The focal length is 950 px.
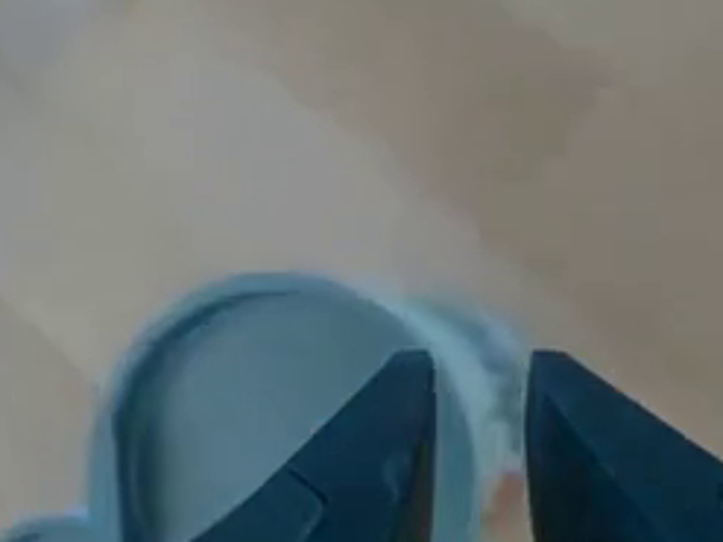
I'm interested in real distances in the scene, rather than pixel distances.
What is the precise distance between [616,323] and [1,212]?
0.566 ft

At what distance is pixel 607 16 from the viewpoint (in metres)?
0.220

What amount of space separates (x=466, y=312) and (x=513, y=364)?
17 mm

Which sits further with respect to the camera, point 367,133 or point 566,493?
point 367,133

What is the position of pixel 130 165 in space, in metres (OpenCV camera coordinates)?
(-0.063, -0.029, 0.259)

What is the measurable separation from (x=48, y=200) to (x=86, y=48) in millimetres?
44

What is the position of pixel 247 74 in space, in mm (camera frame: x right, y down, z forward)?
(-30, -52, 250)

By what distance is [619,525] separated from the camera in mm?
74

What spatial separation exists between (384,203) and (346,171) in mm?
13

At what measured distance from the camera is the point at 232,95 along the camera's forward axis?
0.250m

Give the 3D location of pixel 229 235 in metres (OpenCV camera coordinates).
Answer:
(-0.034, -0.009, 0.248)

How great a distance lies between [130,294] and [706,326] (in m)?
0.147

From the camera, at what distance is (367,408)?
0.087m

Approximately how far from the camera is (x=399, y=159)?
234 mm

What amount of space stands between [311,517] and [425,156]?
173mm

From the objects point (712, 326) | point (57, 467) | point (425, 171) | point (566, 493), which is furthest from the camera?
point (57, 467)

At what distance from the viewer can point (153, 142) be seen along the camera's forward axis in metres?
0.257

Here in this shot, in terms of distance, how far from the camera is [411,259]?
23.2cm

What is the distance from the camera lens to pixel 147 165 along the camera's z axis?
0.257 metres

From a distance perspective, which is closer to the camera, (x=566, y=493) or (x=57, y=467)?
(x=566, y=493)

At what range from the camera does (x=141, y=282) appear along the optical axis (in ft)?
0.837

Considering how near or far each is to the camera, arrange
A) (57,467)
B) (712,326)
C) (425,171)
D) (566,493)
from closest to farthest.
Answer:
(566,493)
(712,326)
(425,171)
(57,467)
